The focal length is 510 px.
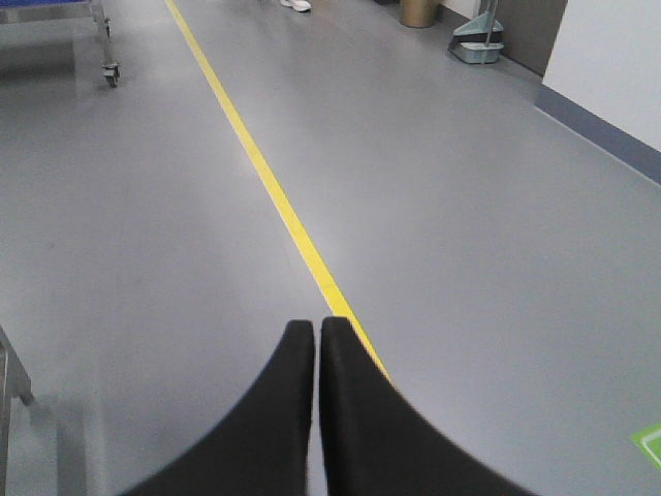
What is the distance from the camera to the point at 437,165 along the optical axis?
2.053 meters

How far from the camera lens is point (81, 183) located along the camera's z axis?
1869 millimetres

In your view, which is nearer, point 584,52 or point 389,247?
point 389,247

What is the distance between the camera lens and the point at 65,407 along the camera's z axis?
46.20 inches

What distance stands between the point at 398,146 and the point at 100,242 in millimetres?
1230

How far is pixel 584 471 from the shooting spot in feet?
3.602

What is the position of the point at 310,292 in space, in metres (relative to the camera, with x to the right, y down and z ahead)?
(-0.025, 0.198, 1.478)

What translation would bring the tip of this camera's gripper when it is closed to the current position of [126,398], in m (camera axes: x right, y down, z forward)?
(-0.448, 0.374, 1.075)

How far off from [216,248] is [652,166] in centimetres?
170.1

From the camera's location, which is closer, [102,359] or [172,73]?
[102,359]

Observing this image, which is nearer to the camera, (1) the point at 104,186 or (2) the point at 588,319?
(2) the point at 588,319

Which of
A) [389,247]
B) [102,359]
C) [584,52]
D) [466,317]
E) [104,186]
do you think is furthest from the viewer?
[584,52]

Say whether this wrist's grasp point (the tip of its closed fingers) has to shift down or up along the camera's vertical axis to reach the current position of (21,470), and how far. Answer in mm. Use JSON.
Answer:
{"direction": "down", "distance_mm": 479}

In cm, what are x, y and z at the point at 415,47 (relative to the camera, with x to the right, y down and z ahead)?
(59.1, -108.7, 312.6)

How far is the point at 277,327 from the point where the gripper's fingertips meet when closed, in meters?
1.284

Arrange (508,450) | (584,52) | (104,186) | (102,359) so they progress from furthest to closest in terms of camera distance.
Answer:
(584,52) > (104,186) > (102,359) > (508,450)

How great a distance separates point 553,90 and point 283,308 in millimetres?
1757

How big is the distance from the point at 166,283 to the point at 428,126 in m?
1.399

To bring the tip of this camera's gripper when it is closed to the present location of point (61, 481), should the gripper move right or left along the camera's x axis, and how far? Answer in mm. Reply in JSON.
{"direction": "left", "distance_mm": 526}

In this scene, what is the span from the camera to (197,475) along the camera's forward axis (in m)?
0.061

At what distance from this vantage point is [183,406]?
3.883 ft

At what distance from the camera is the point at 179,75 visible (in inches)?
104.25

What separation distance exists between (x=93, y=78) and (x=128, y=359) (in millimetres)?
1816

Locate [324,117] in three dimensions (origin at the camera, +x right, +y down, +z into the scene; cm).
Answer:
(2.7, -49.6, 234.5)

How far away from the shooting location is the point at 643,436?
45.90 inches

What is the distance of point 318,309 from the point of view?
1.431 meters

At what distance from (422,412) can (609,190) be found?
129.5 cm
